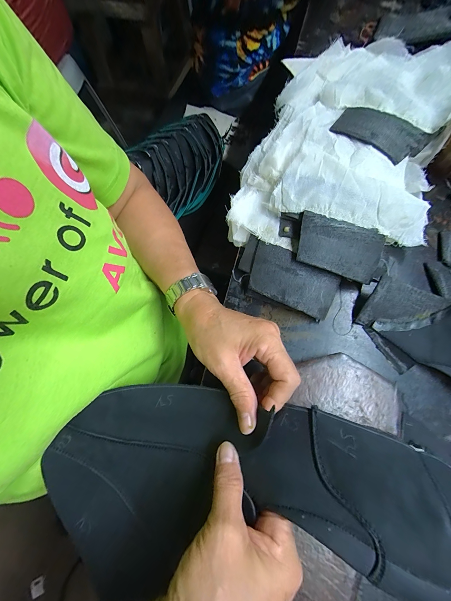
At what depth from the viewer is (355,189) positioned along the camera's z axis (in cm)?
29.0

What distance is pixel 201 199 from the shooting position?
0.631 metres

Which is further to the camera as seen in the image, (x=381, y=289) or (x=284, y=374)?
(x=381, y=289)

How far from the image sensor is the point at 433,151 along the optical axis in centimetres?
33.5

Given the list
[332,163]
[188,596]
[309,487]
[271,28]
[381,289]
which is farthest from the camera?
[271,28]

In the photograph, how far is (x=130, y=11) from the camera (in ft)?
3.606

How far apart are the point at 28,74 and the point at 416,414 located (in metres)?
0.455

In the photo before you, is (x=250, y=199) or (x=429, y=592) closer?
(x=429, y=592)

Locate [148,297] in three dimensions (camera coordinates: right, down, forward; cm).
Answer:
(-8.6, -0.3, 26.7)

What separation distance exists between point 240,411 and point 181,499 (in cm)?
9.9

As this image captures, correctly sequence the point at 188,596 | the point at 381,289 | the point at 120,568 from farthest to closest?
the point at 381,289 → the point at 120,568 → the point at 188,596

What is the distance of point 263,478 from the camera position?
186mm

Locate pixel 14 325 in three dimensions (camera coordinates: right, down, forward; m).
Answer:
(-0.135, 0.016, 0.153)

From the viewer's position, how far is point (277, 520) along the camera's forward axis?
0.164 meters

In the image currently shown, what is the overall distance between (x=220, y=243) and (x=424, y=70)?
58.8 cm

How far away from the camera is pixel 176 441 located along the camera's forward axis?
225 millimetres

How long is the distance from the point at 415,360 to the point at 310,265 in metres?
0.162

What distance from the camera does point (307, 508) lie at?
164mm

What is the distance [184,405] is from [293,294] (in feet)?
0.570

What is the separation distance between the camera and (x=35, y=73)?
0.167m

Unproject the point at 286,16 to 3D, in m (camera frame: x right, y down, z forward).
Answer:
(0.166, -0.774, 0.649)
